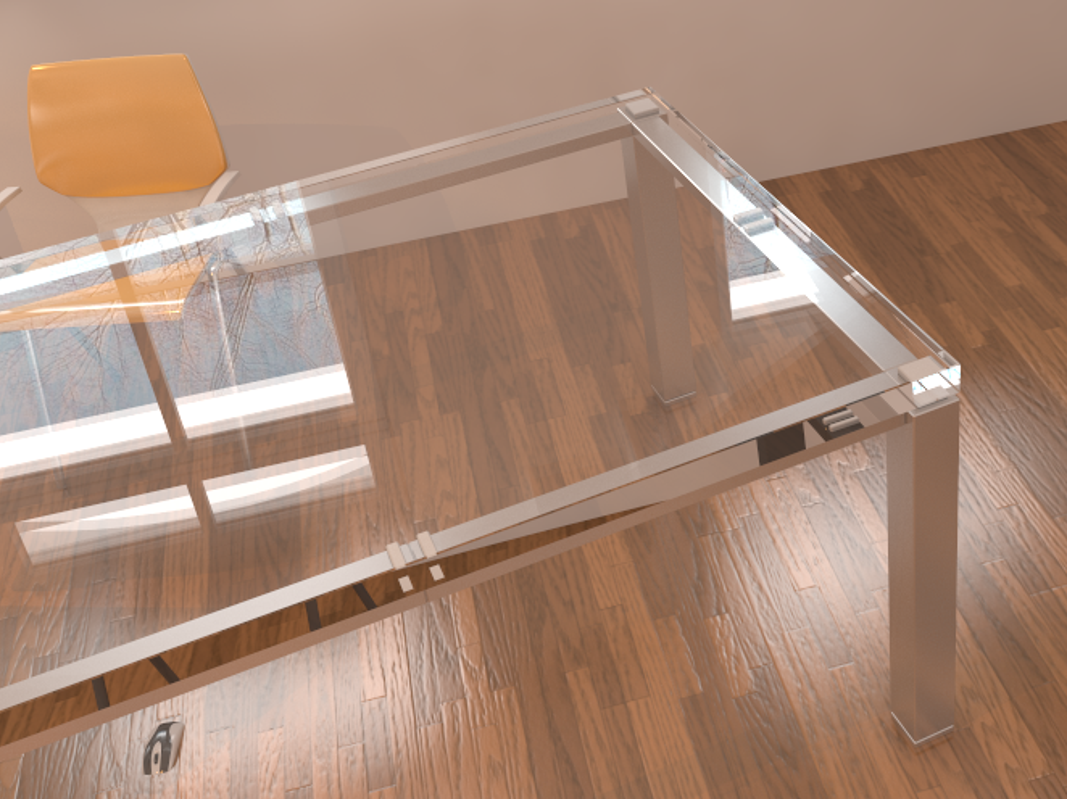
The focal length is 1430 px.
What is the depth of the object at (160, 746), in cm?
245.9
